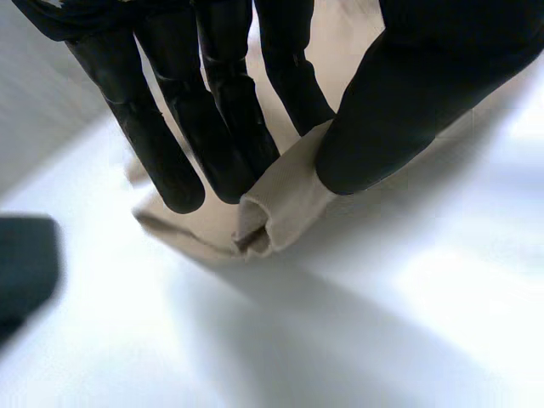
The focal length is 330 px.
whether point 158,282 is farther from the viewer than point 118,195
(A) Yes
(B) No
B
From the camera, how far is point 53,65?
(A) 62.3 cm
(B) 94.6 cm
A
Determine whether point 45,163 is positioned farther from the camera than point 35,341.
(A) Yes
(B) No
A
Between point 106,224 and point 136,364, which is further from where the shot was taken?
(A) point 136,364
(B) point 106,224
B
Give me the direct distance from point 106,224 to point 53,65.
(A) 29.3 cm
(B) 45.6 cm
B
